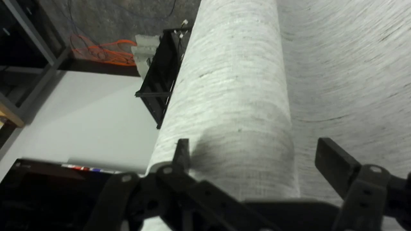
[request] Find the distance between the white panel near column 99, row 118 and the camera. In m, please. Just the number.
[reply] 1.74
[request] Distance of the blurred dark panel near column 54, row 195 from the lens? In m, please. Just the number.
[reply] 1.39
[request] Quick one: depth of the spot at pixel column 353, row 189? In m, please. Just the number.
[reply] 0.09
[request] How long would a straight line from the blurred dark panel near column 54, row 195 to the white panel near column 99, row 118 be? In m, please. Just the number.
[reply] 0.58
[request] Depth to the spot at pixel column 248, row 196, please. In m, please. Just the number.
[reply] 0.13
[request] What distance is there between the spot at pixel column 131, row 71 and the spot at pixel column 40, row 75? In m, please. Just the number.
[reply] 0.70
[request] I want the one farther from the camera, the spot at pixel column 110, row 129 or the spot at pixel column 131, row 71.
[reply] spot at pixel column 131, row 71
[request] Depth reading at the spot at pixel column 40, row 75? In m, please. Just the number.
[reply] 1.89
